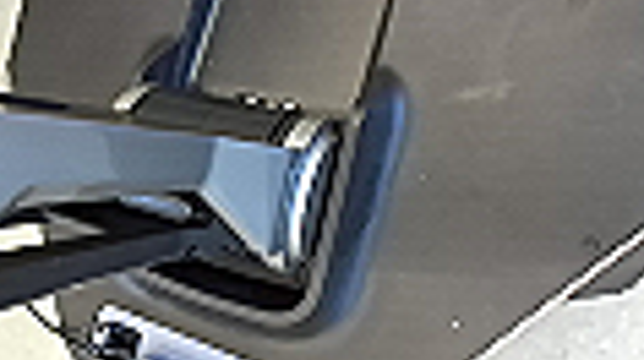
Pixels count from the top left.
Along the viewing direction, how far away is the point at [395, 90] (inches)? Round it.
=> About 15 in
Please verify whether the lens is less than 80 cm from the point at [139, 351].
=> Yes
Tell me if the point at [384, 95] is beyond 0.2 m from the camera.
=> Yes
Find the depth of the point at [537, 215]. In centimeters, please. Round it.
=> About 36 cm
